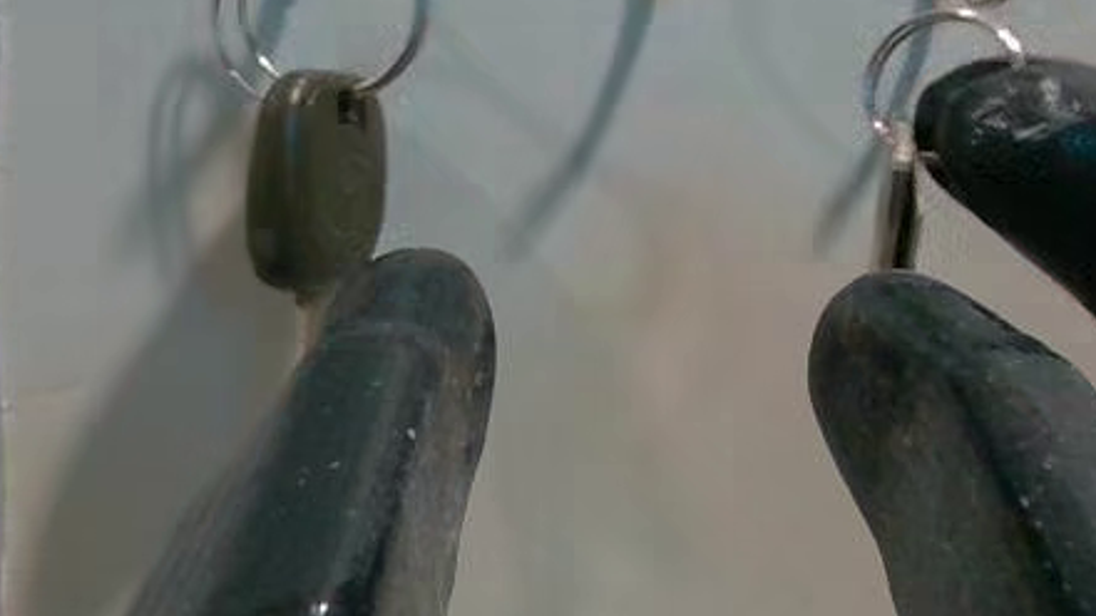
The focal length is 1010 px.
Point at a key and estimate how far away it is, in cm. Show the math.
Location: (316, 167)
Opposite edges: (315, 73), (315, 289)
Size in the image = 289 - 73 = 216 px
Physical size ≈ 3.1 cm
Distance = focal length * physical size / size in the image = 1010 * 3.1 / 216 = 14.5 cm
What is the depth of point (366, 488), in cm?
6.3
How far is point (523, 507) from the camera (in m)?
0.183
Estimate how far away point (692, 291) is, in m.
0.185
